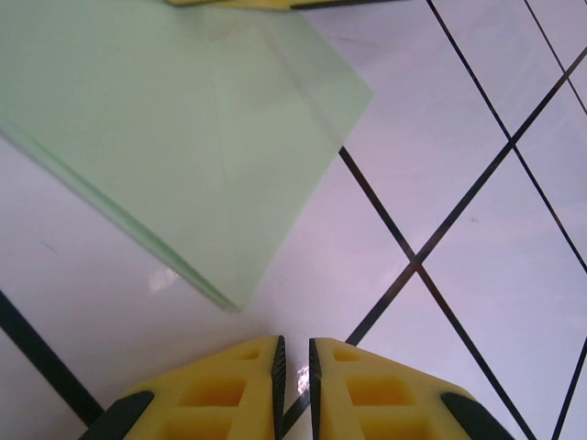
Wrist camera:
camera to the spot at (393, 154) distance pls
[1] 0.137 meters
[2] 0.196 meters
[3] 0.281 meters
[1] 0.137 meters
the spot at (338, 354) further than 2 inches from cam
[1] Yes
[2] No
[1] Yes
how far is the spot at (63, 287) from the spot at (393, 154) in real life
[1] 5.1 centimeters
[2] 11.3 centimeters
[2] 11.3 centimeters
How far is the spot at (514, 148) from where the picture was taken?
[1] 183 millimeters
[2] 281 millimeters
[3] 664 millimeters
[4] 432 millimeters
[1] 183 millimeters
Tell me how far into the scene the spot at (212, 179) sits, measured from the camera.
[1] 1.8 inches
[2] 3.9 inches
[2] 3.9 inches
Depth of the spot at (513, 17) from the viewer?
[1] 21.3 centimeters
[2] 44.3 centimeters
[1] 21.3 centimeters
